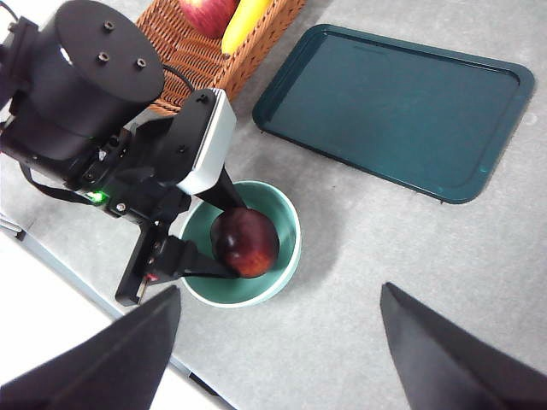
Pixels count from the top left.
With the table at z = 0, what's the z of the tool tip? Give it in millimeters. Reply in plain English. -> The drop is 236 mm.
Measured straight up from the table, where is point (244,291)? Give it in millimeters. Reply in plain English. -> It's 35 mm up.
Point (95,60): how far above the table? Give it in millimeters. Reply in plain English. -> Its height is 249 mm.
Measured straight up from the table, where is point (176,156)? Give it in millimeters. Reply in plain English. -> It's 185 mm up.
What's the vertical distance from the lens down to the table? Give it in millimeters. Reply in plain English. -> The camera is at 355 mm.
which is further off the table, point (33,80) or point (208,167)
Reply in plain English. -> Point (33,80) is higher.
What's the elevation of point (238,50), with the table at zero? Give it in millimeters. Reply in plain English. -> It's 59 mm up.
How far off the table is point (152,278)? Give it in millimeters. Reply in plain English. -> It's 130 mm up.
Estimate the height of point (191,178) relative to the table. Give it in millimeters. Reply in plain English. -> It's 183 mm up.
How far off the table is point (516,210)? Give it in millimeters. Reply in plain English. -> Its height is 0 mm.
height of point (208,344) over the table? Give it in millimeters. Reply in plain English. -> It's 0 mm up.
